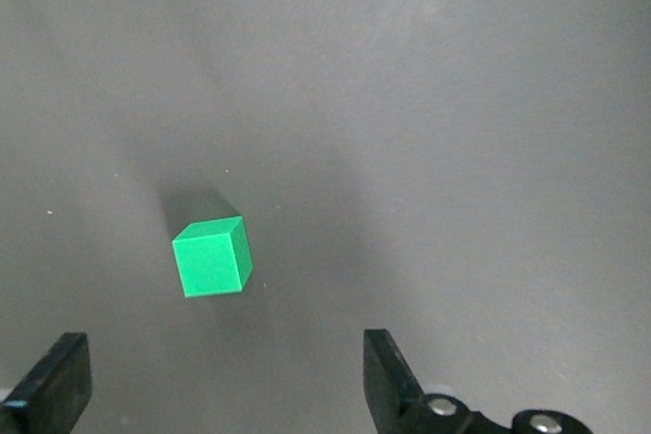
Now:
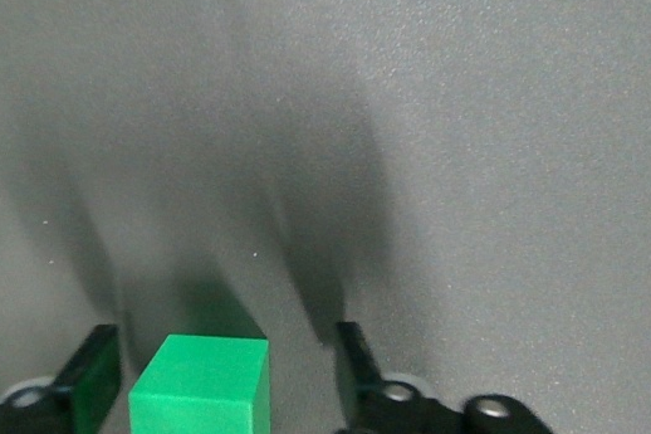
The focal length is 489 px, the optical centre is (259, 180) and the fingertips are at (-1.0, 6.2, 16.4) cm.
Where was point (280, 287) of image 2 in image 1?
[244, 187]
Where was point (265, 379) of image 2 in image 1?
[242, 230]
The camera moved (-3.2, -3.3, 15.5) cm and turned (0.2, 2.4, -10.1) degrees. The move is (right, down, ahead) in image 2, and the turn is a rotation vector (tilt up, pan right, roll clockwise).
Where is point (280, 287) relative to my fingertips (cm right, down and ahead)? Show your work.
In image 1: (244, 187)
Lens distortion: small
Corrected for the turn = (244, 187) rotated by (-0.2, -2.4, 10.1) degrees = (222, 184)
Shift in y = 184 − 287 = -103 px
Pixels from centre = 184 − 180 = 4 px
Depth = (focal length × move down − pixels from centre × move ahead) / shift = (489 × (-3.3) − 4 × 15.5) / (-103) = (-1613.7 − 62) / (-103) = -1675.7 / (-103) = 16.3 cm
Right of the camera = (x − centre x) × depth / focal length = (280 − 259) × 16.3 / 489 = 0.7 cm
Down from the camera = (y − centre y) × depth / focal length = (287 − 180) × 16.3 / 489 = 3.6 cm
From the fingertips = (right, down, depth) − fingertips = (0.7, 3.6, 16.3) − (-1.0, 6.2, 16.4) = (1.7, -2.6, -0.1) cm
Between the fingers? no
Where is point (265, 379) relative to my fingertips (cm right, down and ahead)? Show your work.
In image 1: (242, 230)
Lens distortion: small
Corrected for the turn = (242, 230) rotated by (-0.2, -2.4, 10.1) degrees = (213, 226)
Shift in y = 226 − 379 = -153 px
Pixels from centre = 226 − 180 = 46 px
Depth = (focal length × move down − pixels from centre × move ahead) / shift = (489 × (-3.3) − 46 × 15.5) / (-153) = (-1613.7 − 713) / (-153) = -2326.7 / (-153) = 15.2 cm
Right of the camera = (x − centre x) × depth / focal length = (265 − 259) × 15.2 / 489 = 0.2 cm
Down from the camera = (y − centre y) × depth / focal length = (379 − 180) × 15.2 / 489 = 6.2 cm
From the fingertips = (right, down, depth) − fingertips = (0.2, 6.2, 15.2) − (-1.0, 6.2, 16.4) = (1.2, 0.0, -1.2) cm
Between the fingers? yes
